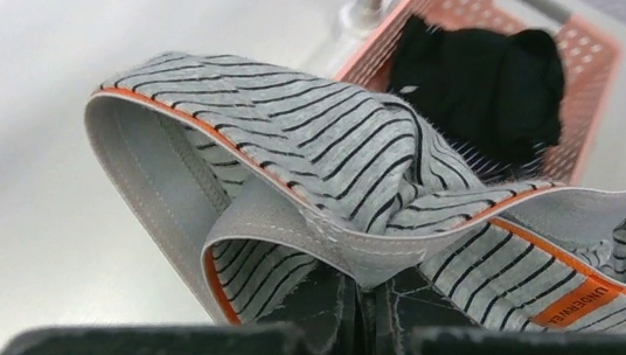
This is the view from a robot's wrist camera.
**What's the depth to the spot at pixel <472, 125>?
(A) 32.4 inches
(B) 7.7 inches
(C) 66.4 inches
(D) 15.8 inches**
D

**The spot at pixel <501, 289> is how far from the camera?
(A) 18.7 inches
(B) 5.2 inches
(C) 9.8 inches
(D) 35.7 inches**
B

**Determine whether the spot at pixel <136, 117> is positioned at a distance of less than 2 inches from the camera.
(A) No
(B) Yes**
A

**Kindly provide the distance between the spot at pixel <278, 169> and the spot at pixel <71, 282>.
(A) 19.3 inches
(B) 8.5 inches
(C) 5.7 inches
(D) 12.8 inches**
D

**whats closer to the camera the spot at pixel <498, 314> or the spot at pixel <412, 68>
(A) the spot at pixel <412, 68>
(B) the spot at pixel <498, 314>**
B

